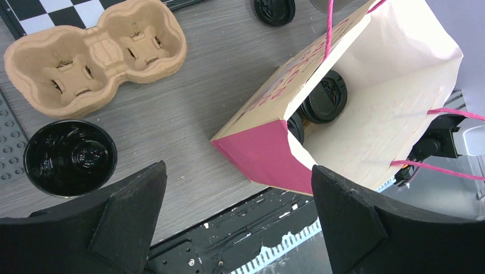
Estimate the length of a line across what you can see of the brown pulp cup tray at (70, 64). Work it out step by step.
True size ≈ 21.0 cm
Edges: (18, 89), (182, 31)
Size in pixels = √((182 - 18)² + (89 - 31)²) = 174 px
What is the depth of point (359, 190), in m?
0.100
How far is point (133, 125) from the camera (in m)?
0.396
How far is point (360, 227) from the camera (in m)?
0.089
